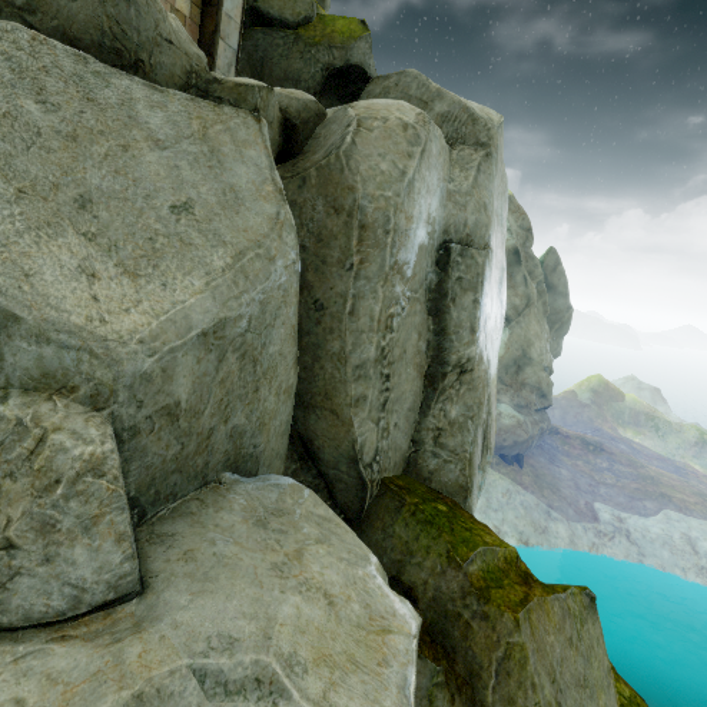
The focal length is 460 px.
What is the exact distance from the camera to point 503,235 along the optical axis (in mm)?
12534

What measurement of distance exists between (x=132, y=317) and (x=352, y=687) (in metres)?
3.28

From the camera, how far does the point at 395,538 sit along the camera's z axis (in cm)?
753

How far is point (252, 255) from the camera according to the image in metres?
4.91

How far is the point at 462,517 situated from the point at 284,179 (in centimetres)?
660

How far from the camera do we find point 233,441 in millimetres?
5129

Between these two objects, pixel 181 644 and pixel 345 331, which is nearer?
pixel 181 644

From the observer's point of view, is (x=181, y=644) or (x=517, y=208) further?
(x=517, y=208)

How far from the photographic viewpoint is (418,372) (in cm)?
901

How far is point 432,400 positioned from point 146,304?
21.5 ft

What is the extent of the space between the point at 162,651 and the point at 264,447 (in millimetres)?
2976

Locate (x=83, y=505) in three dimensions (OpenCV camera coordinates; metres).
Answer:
(-1.82, 1.02, 3.03)

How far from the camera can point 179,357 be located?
4.01 meters

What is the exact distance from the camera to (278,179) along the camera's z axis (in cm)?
544

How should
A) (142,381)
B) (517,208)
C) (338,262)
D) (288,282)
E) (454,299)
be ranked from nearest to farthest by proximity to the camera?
(142,381) < (288,282) < (338,262) < (454,299) < (517,208)

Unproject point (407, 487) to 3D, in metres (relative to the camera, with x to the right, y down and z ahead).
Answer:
(0.95, 2.39, 8.41)

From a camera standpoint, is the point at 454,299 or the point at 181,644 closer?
the point at 181,644

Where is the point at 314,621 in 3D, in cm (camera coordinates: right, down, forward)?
(-31, 208, 363)

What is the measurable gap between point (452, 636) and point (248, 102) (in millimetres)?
8018

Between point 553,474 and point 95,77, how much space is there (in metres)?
51.8

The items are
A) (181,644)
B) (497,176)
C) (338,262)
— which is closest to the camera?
(181,644)

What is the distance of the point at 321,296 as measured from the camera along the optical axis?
716 cm

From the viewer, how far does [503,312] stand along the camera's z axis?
13.0 m
